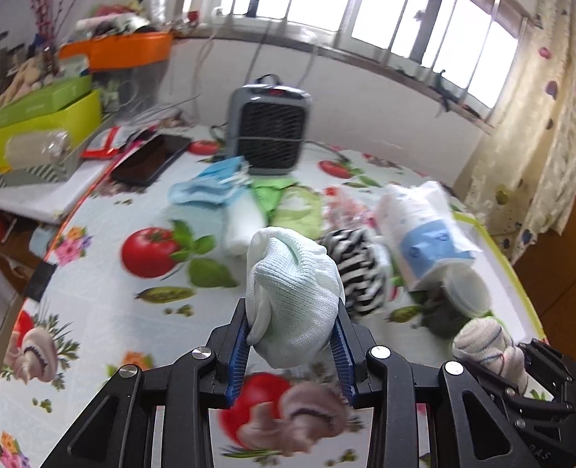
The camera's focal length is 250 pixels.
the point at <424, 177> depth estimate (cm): 56.5
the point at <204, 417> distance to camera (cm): 5.1
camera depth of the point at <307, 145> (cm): 50.7
